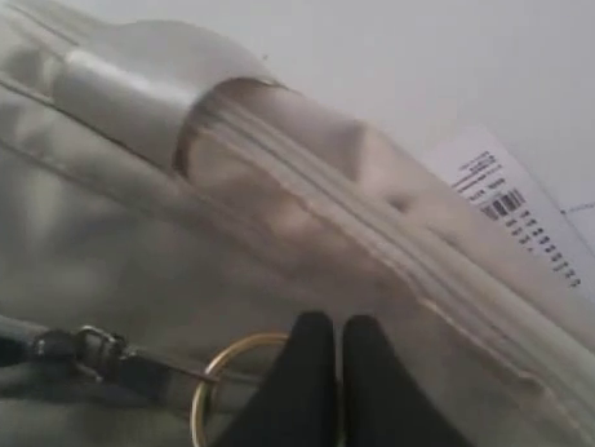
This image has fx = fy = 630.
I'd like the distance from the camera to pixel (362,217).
Maybe 144 millimetres.

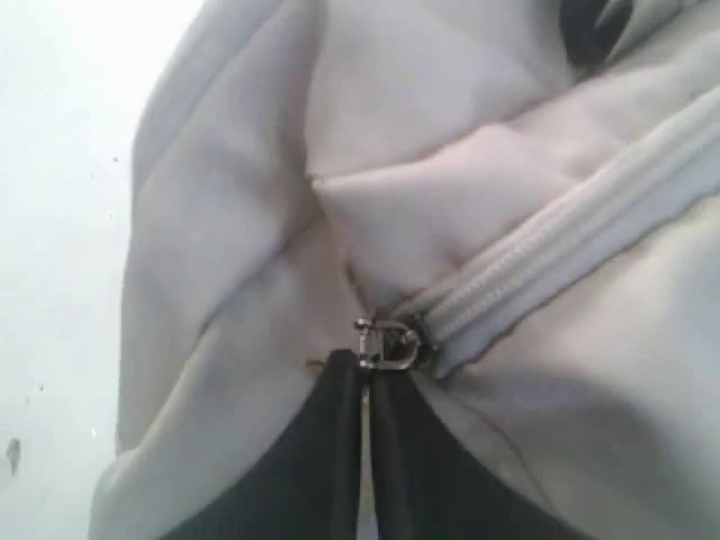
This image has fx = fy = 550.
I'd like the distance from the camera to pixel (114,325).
Maybe 287 millimetres.

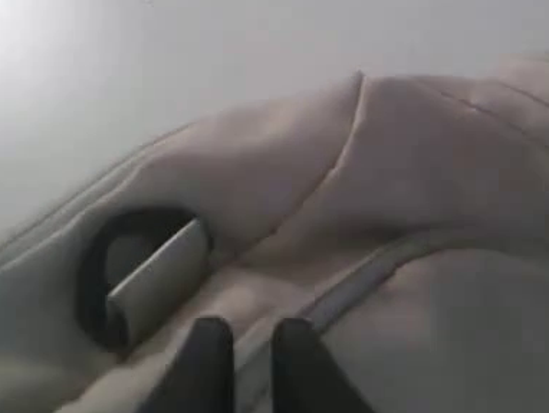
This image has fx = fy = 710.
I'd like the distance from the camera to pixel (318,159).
Maybe 208 millimetres.

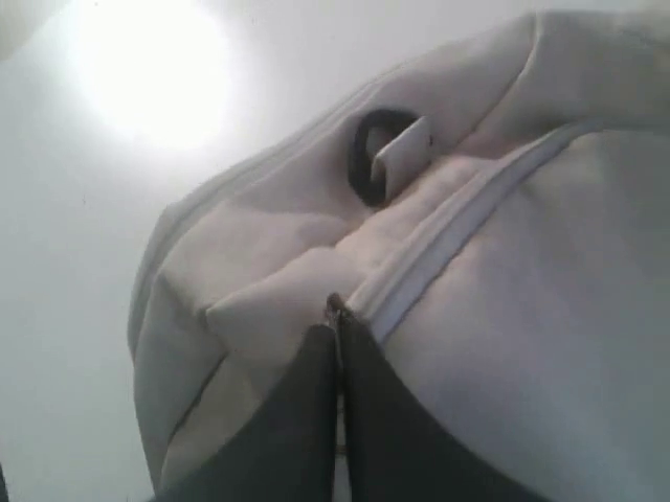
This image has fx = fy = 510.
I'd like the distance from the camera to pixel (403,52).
Maybe 454 millimetres.

